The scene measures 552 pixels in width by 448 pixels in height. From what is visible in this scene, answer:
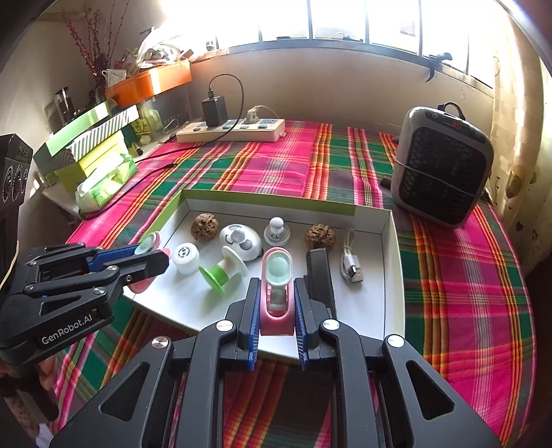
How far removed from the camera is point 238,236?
0.192 metres

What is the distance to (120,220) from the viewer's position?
0.270 m

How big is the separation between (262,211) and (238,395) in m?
0.181

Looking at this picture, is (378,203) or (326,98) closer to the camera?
(378,203)

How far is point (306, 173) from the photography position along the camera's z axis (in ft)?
0.989

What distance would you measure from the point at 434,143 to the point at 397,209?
10.1cm

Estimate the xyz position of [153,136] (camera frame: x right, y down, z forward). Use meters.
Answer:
(-0.350, -0.273, 0.496)

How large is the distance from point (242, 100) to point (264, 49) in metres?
0.169

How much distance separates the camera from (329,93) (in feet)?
1.451

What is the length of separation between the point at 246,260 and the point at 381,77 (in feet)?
1.692

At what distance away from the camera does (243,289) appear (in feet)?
0.599

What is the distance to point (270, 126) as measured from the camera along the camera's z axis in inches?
15.10

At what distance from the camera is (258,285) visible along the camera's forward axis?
4.40 inches

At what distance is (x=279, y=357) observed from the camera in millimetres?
117

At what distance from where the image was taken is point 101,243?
0.785 feet

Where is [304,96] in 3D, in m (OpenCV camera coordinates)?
(0.078, -0.353, 0.471)

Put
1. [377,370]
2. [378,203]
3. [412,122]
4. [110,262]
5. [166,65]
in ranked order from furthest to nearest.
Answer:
[166,65]
[378,203]
[412,122]
[110,262]
[377,370]

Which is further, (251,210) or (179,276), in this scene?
(251,210)

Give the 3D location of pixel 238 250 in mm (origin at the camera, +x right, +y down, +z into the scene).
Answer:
(-32, 18, 190)

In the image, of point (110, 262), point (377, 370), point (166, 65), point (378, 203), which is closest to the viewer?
point (377, 370)

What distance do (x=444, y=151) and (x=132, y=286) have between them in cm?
30.1

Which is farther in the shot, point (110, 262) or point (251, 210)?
point (251, 210)

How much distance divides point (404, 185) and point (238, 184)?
218 millimetres
